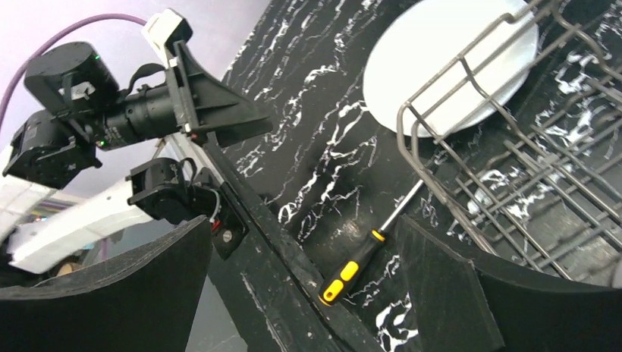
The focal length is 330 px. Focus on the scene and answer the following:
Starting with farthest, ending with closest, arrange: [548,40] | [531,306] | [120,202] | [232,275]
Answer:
[232,275]
[120,202]
[548,40]
[531,306]

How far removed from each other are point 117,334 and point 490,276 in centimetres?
8.7

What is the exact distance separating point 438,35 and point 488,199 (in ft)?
0.664

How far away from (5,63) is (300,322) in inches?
25.75

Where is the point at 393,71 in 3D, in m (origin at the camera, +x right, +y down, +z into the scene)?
(0.102, -0.130, 0.409)

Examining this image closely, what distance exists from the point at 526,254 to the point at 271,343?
0.316 meters

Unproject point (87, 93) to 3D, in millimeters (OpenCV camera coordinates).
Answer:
(-225, -83, 328)

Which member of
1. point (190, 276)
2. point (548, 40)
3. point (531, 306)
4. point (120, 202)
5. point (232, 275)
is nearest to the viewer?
point (531, 306)

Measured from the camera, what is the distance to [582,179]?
0.278 meters

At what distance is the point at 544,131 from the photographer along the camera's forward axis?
304 mm

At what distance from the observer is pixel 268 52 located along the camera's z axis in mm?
631

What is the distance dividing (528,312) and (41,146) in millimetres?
441

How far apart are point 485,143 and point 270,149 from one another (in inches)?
12.63

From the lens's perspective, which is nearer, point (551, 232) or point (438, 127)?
point (551, 232)

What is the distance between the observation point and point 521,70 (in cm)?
29.6

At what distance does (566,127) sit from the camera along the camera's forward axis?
298mm

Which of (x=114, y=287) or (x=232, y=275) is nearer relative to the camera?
(x=114, y=287)

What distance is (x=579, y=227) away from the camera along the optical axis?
10.66 inches

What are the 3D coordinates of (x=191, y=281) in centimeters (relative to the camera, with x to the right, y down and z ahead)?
(-4.4, 3.9, 12.1)

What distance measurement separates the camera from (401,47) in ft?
1.347

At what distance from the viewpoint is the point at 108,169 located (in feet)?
2.495

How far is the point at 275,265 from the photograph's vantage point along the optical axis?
1.538ft
